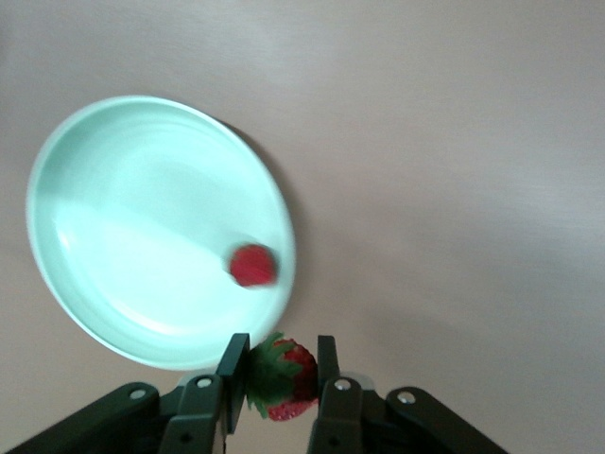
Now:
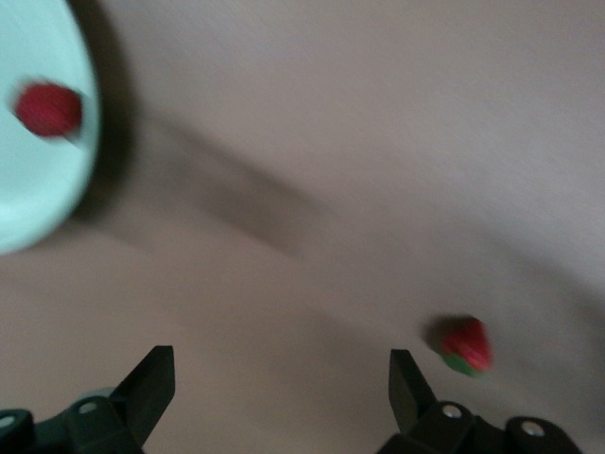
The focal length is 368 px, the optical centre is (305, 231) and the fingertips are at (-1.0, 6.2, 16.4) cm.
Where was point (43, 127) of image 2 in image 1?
[249, 281]
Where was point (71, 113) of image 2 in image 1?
[271, 269]
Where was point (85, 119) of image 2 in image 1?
[281, 269]
